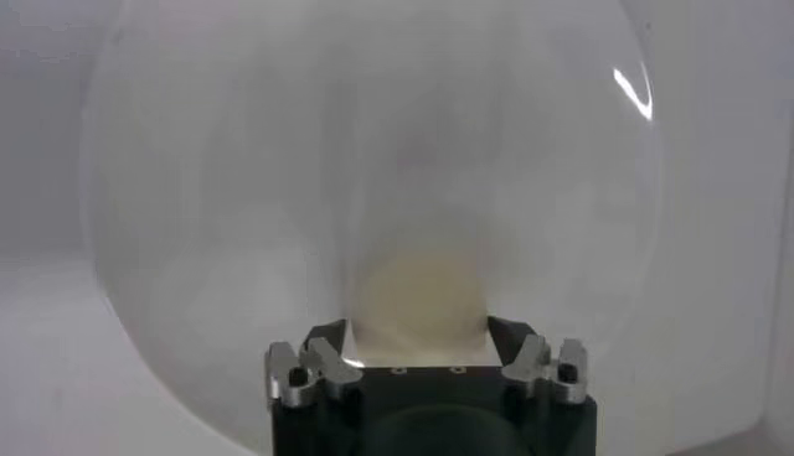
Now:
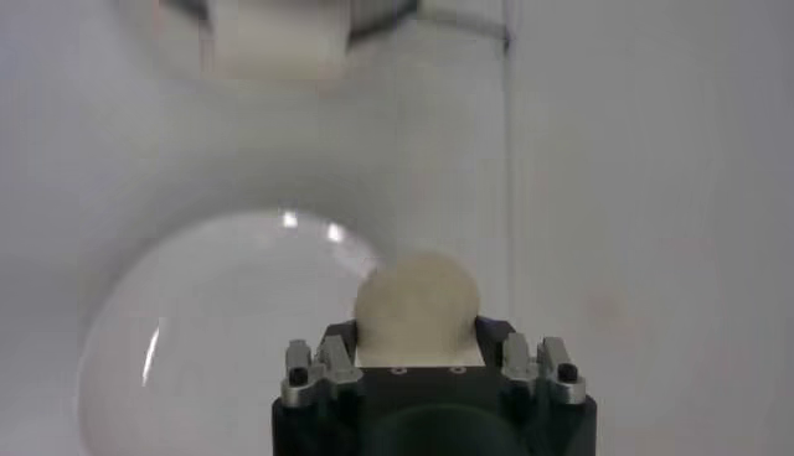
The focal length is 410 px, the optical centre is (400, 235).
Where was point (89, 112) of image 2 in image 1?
out of view
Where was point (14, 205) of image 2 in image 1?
out of view
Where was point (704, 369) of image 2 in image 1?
out of view
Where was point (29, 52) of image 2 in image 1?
out of view
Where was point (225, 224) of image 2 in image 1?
out of view
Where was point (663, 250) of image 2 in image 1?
out of view
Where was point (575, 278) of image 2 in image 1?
out of view
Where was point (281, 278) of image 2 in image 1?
[432, 43]
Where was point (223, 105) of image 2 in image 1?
out of view
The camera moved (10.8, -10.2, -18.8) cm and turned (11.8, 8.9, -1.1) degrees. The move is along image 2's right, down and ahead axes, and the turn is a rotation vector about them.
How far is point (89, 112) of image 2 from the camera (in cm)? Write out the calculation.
Same point in image 1: out of view, so can't triangulate
Depth ≈ 36.8 cm
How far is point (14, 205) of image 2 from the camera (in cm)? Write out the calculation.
Same point in image 1: out of view, so can't triangulate
Depth ≈ 34.3 cm
